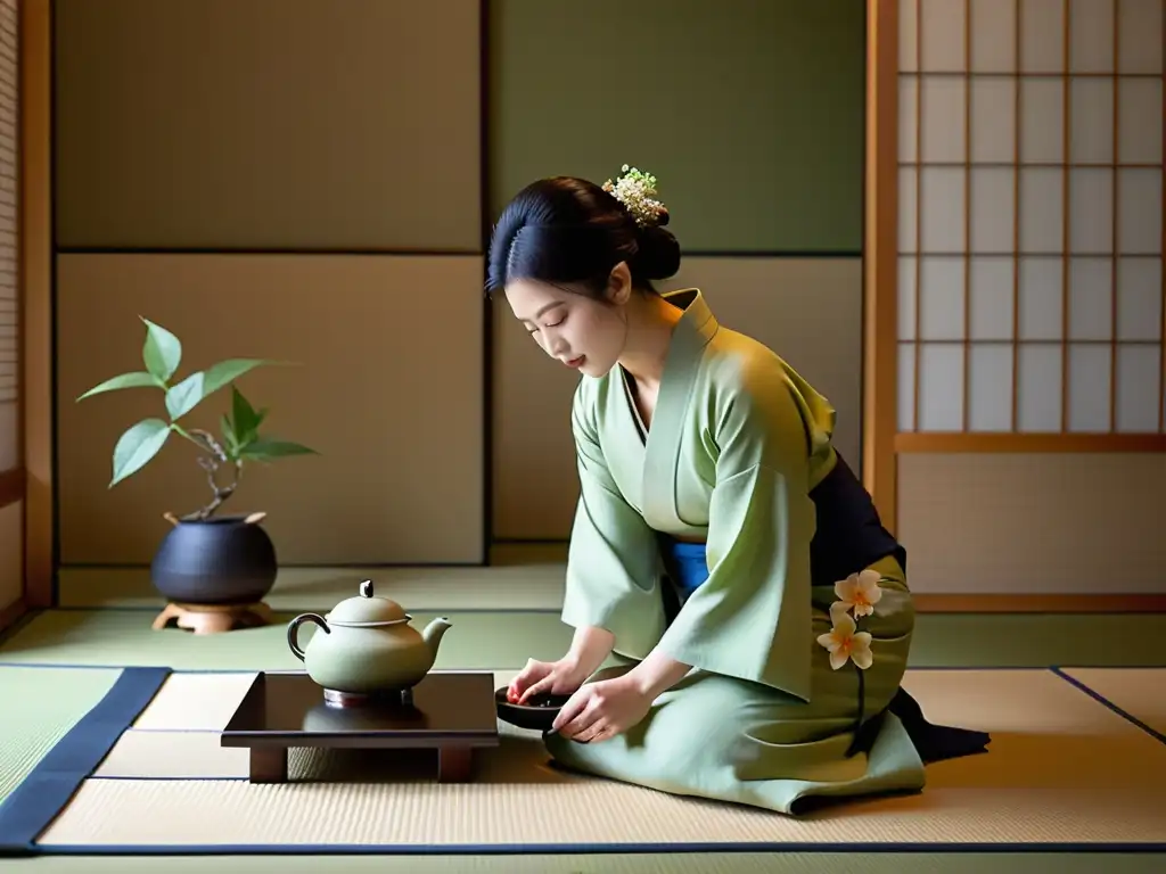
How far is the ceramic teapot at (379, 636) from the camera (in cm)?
246.7
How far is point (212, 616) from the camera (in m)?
3.79
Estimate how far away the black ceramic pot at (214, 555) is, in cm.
379.7
